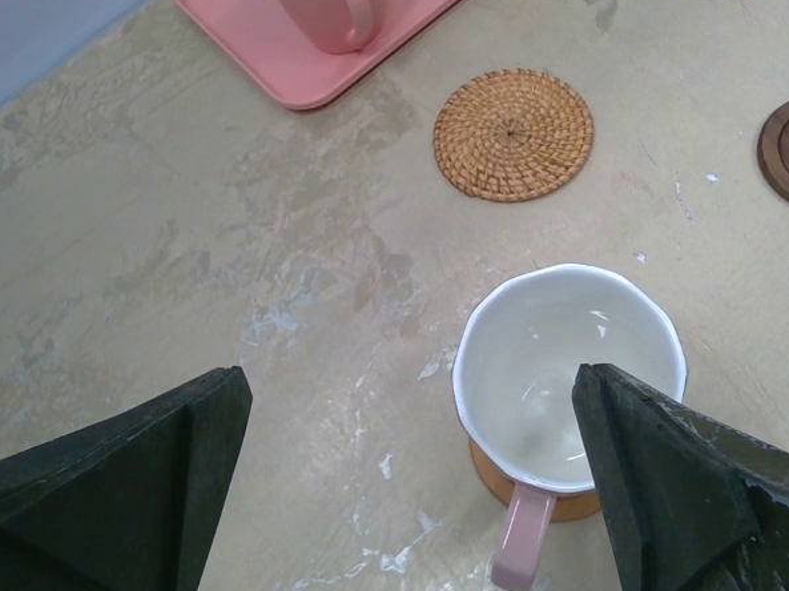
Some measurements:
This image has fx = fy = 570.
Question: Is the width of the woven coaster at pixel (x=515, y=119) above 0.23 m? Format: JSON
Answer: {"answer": false}

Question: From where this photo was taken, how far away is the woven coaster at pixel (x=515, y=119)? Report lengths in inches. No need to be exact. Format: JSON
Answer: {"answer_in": 15}

